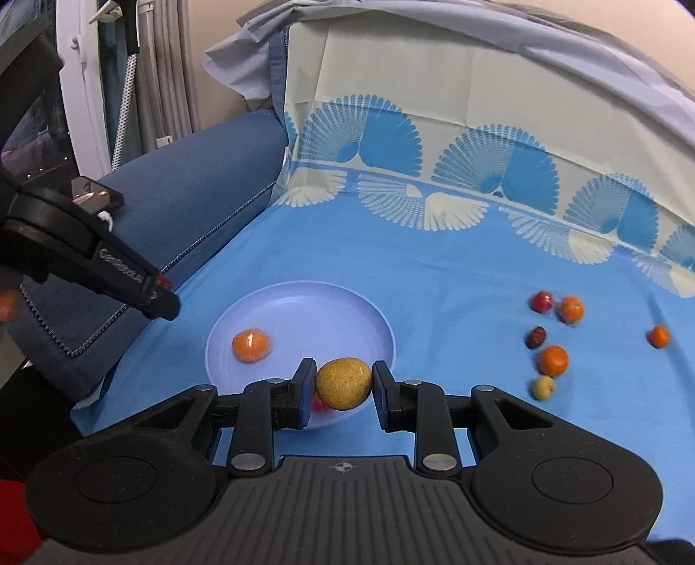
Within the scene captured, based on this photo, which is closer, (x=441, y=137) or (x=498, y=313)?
(x=498, y=313)

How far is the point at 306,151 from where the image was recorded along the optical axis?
649 millimetres

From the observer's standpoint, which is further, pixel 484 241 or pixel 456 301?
pixel 484 241

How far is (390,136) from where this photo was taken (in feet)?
1.978

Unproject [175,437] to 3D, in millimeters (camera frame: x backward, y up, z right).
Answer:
(-61, -33, -39)

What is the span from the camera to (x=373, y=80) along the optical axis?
21.85 inches

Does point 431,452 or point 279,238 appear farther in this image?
point 279,238

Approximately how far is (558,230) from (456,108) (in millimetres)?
317

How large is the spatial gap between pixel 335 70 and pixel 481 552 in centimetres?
72.9

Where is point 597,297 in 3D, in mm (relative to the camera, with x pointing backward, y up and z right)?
(-408, -10, 403)

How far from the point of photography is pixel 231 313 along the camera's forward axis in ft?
1.178

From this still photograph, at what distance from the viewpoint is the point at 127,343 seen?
318mm

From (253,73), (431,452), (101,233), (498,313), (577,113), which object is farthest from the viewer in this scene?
(253,73)

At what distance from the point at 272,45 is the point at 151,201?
1.636ft

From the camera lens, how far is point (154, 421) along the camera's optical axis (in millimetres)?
71

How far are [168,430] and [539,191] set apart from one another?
703mm

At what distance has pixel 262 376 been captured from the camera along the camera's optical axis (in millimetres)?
316

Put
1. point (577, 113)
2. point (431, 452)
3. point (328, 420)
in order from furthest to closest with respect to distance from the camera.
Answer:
point (577, 113) > point (328, 420) > point (431, 452)

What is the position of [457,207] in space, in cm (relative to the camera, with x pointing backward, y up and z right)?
(-59.4, 16.5, 21.7)

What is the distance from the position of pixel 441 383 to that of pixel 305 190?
0.500 m

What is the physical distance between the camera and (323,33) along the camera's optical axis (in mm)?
533

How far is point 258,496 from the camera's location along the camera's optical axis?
0.153 feet

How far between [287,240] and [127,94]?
58.5 cm
